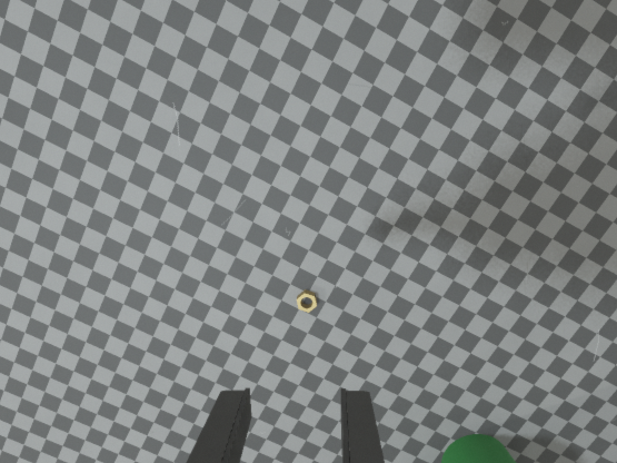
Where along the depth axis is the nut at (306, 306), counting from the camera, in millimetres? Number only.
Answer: 284
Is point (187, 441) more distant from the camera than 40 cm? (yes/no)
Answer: No.
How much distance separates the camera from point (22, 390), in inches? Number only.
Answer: 12.5
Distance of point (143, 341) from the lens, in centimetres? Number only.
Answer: 30.1
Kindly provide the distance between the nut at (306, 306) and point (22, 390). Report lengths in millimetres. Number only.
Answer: 232
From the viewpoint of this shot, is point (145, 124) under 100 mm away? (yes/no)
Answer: No.
